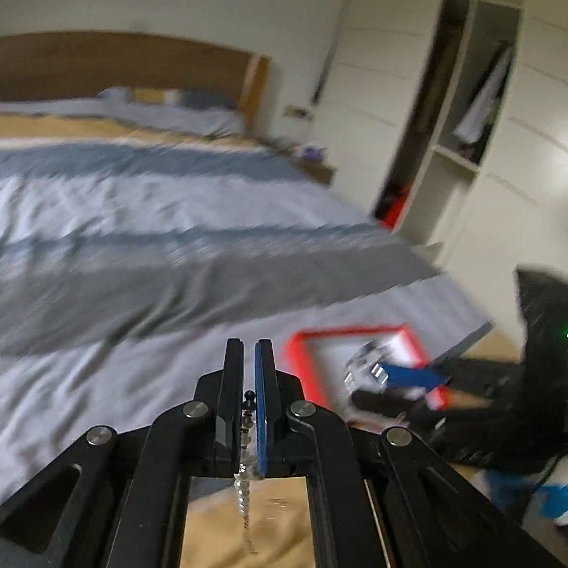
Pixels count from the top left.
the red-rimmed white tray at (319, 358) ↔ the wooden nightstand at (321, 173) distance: 66.0 inches
